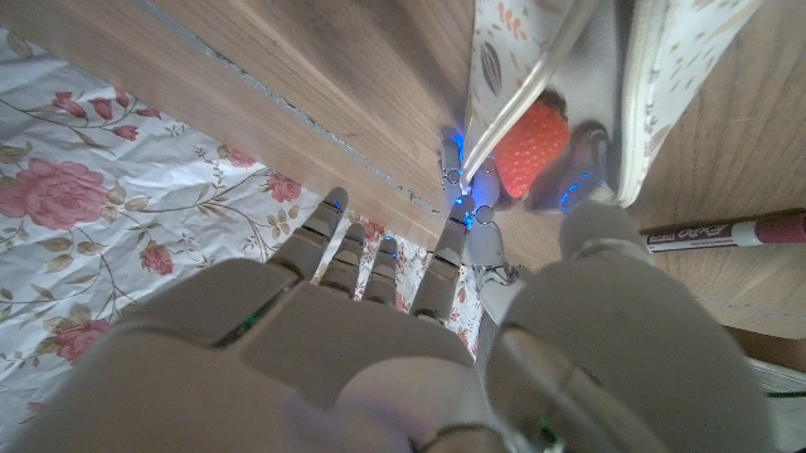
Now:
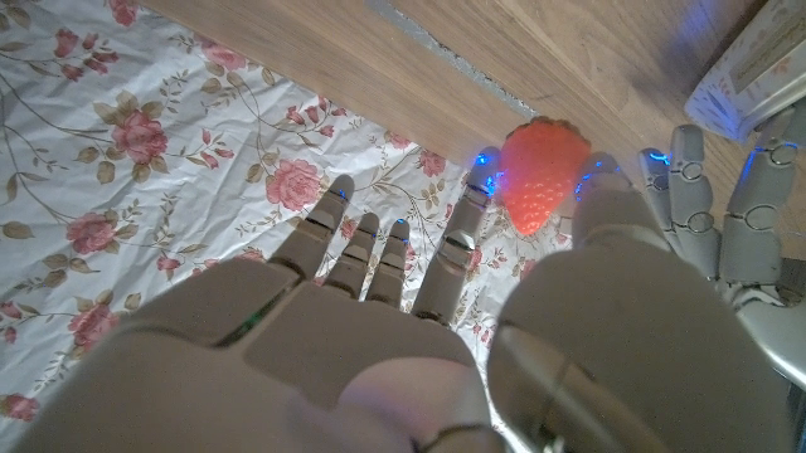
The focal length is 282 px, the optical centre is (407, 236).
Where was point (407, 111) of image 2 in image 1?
[232, 126]
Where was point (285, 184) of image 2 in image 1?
[38, 192]
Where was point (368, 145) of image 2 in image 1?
[193, 157]
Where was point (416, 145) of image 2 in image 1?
[263, 166]
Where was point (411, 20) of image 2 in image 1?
[169, 15]
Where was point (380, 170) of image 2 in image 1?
[212, 189]
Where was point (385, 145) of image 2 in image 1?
[220, 160]
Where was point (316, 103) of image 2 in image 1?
[111, 96]
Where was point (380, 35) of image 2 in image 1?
[144, 25]
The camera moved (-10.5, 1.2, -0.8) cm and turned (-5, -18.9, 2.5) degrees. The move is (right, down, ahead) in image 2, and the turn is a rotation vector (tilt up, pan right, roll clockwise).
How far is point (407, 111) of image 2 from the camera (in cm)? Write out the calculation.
Match in image 1: (232, 126)
Lens distortion: small, but non-square pixels can throw off triangulation
Depth by eye ≈ 41.4 cm
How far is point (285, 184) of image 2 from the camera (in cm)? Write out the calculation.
Match in image 1: (38, 192)
Lens distortion: small
Without the rotation = (38, 192) rotated by (5, 18.9, -2.5) degrees = (215, 192)
Disparity in x = 215 - 285 = -70 px
Pixels from centre = 215 - 407 = -192 px
Depth = (focal length * move right - pixels from centre * move ahead) / disparity = (282 * (-10.5) - (-192) * (-0.8)) / (-70) = (-2961 - 153.6) / (-70) = -3114.6 / (-70) = 44.5 cm
